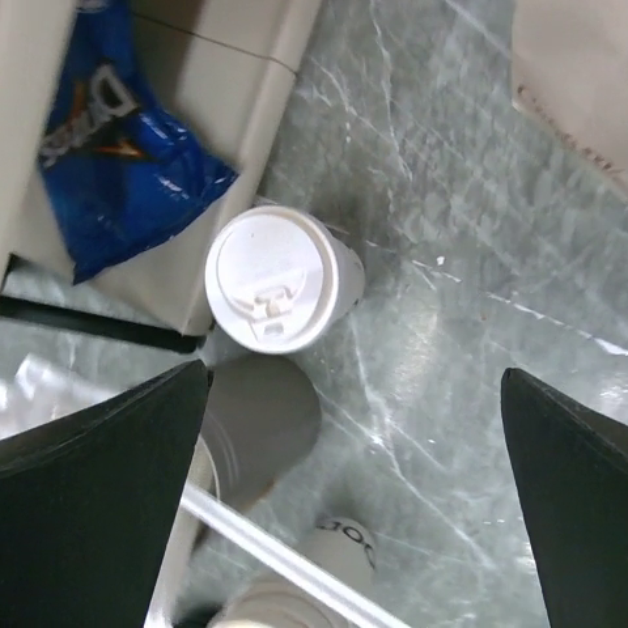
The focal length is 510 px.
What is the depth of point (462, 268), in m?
0.391
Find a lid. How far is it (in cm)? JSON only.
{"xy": [264, 268], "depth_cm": 30.6}
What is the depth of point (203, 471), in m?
0.291
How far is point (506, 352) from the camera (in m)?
0.388
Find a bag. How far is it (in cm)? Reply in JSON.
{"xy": [128, 175], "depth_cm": 37.0}
